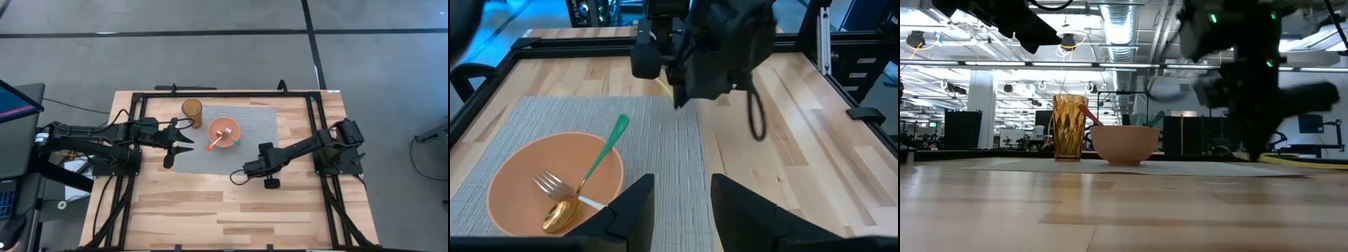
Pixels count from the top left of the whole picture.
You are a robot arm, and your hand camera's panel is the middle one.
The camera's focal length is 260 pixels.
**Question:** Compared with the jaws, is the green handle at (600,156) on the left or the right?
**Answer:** Left.

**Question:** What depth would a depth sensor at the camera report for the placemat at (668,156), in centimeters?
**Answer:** Around 40.9 cm.

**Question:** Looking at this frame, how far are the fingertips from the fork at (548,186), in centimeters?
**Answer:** Around 27.2 cm.

